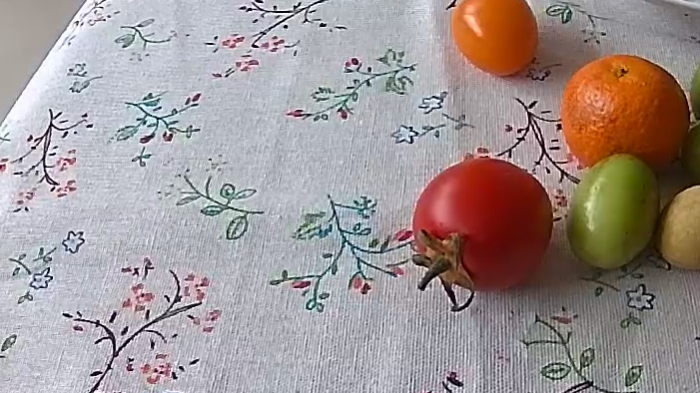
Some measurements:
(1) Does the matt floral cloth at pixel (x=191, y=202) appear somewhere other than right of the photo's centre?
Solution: yes
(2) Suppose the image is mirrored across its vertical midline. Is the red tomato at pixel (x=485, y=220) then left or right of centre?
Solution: left
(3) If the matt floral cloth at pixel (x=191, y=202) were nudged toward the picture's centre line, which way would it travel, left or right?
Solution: right
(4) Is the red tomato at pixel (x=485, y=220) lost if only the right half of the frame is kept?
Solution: no
